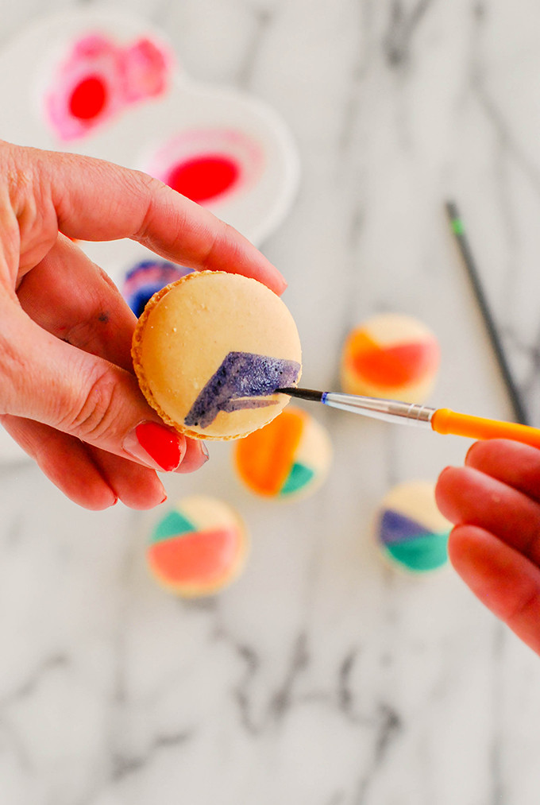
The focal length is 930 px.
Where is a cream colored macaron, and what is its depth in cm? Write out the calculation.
Location: (217, 355)
Edges: (173, 283), (261, 426)
Size in the image = sqrt((261 - 173)^2 + (426 - 283)^2) = 168 px
Physical size ≈ 4.7 cm
Distance from the camera = focal length * physical size / size in the image = 930 * 4.7 / 168 = 26.0 cm
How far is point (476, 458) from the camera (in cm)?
32.8
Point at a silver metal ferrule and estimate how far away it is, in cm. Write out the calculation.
Location: (380, 408)
Edges: (322, 397), (430, 417)
Size in the image = sqrt((430 - 322)^2 + (417 - 397)^2) = 110 px
Physical size ≈ 3.1 cm
Distance from the camera = focal length * physical size / size in the image = 930 * 3.1 / 110 = 26.2 cm
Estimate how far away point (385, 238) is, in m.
0.41
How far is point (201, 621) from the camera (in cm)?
36.6
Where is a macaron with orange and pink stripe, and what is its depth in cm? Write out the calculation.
Location: (391, 359)
Edges: (341, 361), (439, 356)
Size in the image = sqrt((439 - 341)^2 + (361 - 356)^2) = 98 px
Physical size ≈ 3.9 cm
Distance from the camera = focal length * physical size / size in the image = 930 * 3.9 / 98 = 37.0 cm
